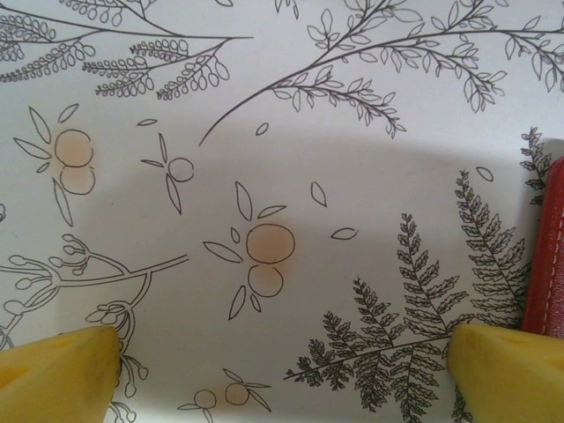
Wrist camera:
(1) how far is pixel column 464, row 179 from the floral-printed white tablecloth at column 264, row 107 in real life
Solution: 0.055 metres
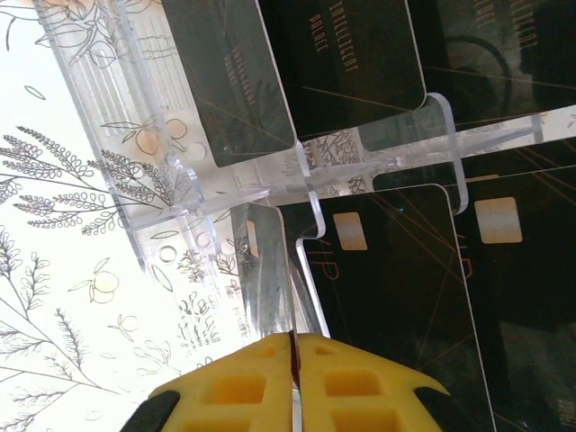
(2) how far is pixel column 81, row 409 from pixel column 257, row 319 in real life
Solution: 0.081 metres
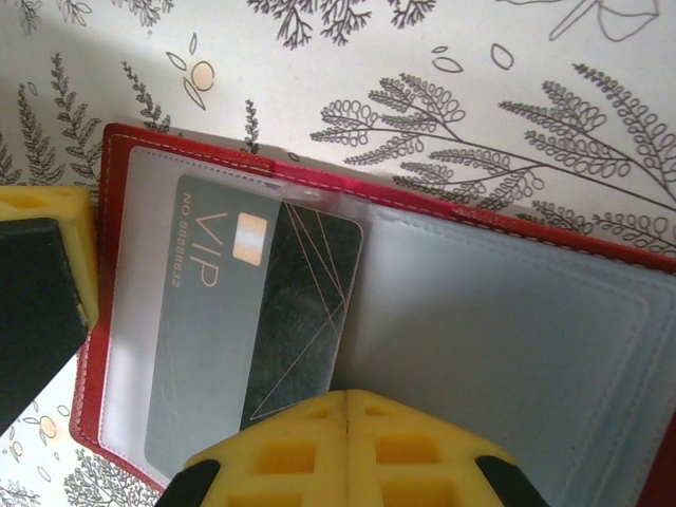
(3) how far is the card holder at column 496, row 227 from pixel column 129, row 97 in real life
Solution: 0.105 metres
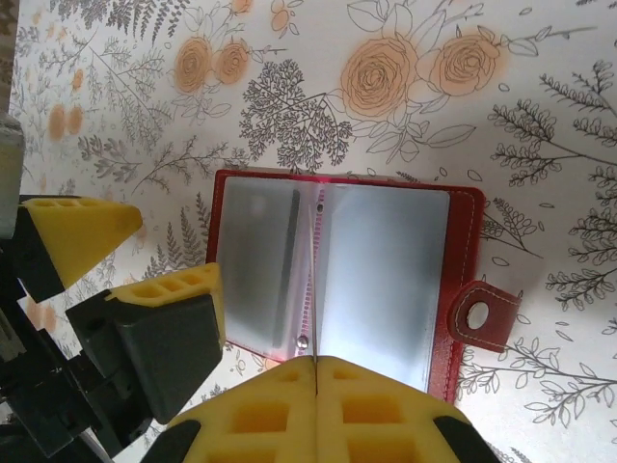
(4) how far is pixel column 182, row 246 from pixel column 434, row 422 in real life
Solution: 0.233 metres
